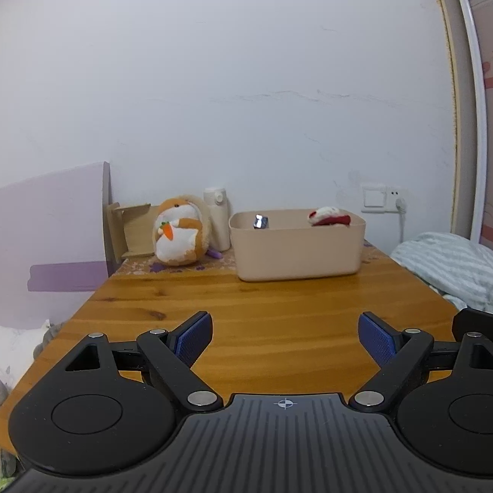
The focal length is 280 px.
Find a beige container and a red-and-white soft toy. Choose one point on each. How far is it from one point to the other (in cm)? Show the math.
Beige container: at (291, 248), depth: about 56.7 cm
Red-and-white soft toy: at (325, 216), depth: about 59.5 cm
Gap in the image plane: about 9.9 cm
Depth gap = 59.5 - 56.7 = 2.8 cm
Total distance = sqrt(gap in the image plane^2 + depth gap^2) = sqrt(9.9^2 + 2.8^2) = 10.3 cm
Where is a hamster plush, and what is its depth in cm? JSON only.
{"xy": [182, 225], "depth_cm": 65.0}
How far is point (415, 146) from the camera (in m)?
0.84
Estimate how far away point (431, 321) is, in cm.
42.5
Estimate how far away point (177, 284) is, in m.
0.59
